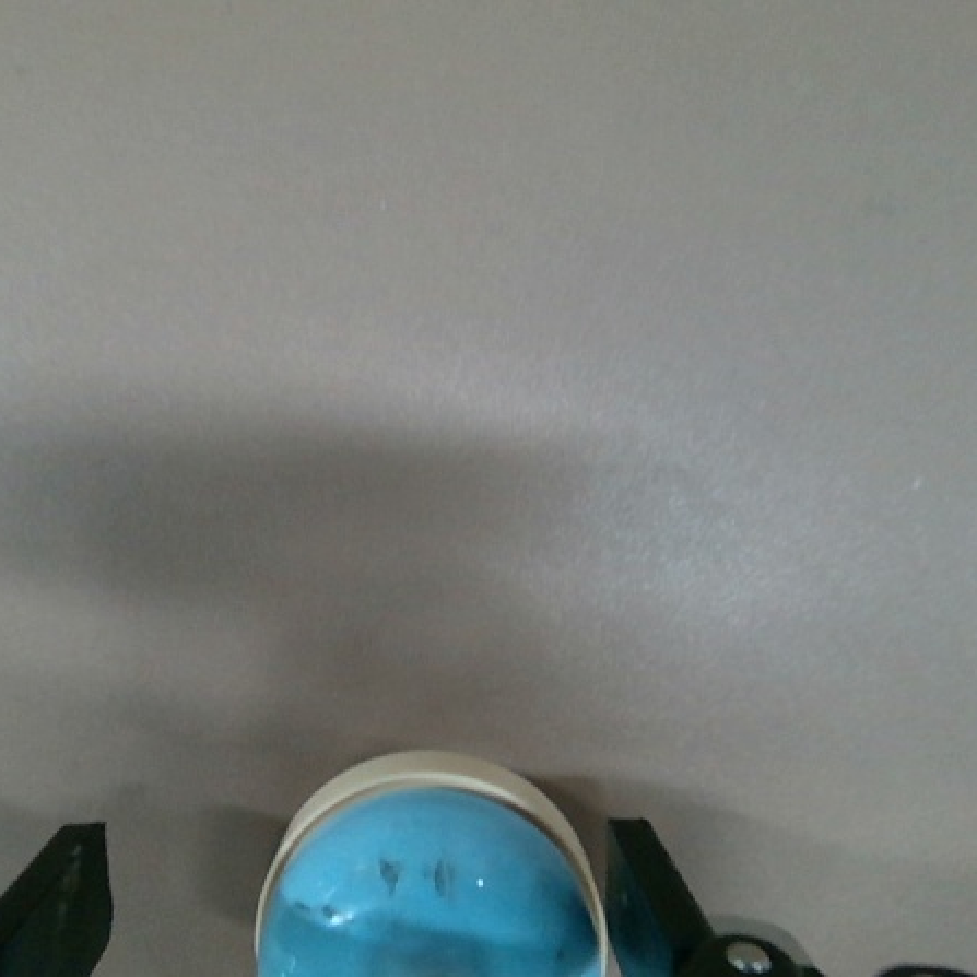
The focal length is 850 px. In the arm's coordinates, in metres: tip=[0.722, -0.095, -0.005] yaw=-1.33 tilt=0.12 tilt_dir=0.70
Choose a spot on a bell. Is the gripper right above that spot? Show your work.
Bell: at (429, 905)
Spot straight below the gripper: (355, 835)
Offset right in the image ≈ 0.015 m
Offset up in the image ≈ 0.002 m
Image right, in the arm's axes = (cos(yaw), sin(yaw)) = (cos(-1.33), sin(-1.33)) = (0.238, -0.971)
Image up, in the arm's axes = (-sin(yaw), cos(yaw)) = (0.971, 0.238)
Move = offset right × image right + offset up × image up = 0.015 × (0.238, -0.971) + 0.002 × (0.971, 0.238) = (0.006, -0.014) m
New position = tip + move = (0.722, -0.095) + (0.006, -0.014) = (0.728, -0.109) m
Length of the move = √(0.006² + (-0.014)²) = 0.015 m
Lined up (within 0.02 m)? 0.015 < 0.02, so yes
